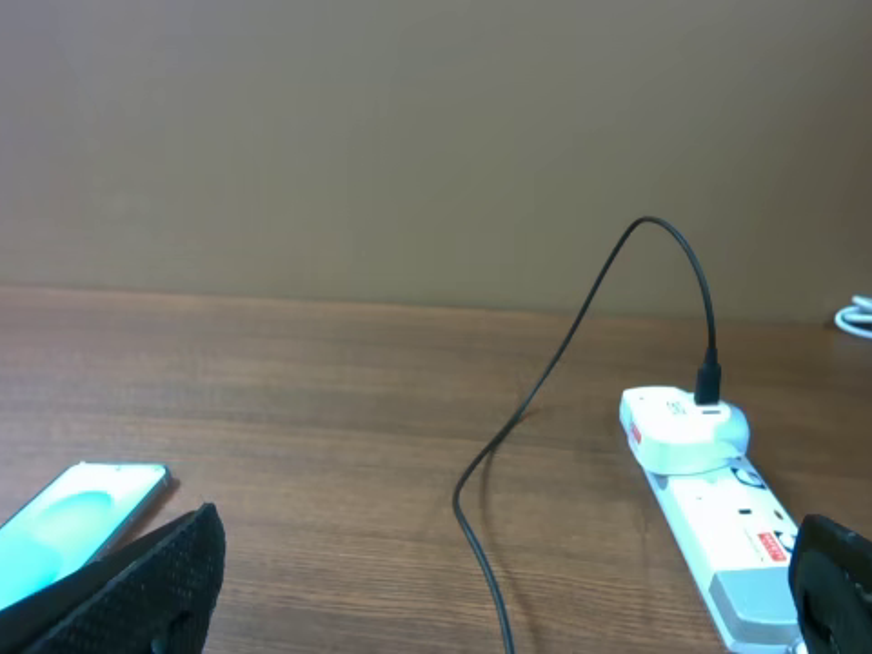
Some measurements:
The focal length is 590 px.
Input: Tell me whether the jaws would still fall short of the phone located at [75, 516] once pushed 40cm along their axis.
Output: no
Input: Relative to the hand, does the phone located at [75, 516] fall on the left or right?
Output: The answer is left.
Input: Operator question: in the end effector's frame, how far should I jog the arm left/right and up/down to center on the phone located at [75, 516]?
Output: Go 25.7cm to the left and 17.4cm down.
